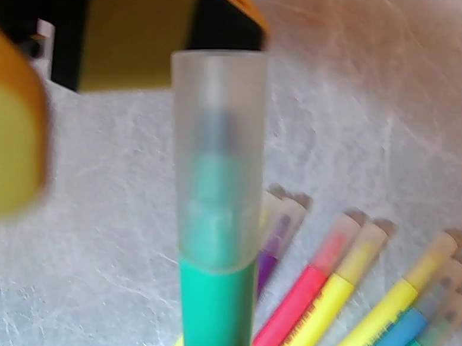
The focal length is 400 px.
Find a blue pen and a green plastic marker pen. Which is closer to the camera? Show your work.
Blue pen: at (453, 273), depth: about 18.1 cm
Green plastic marker pen: at (218, 90), depth: about 5.8 cm
Compare the depths: 5.8 < 18.1
Closer to the camera: green plastic marker pen
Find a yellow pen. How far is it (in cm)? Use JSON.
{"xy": [406, 291], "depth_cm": 19.0}
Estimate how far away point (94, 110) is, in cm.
36.3
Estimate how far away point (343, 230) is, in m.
0.222
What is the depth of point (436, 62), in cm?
24.0
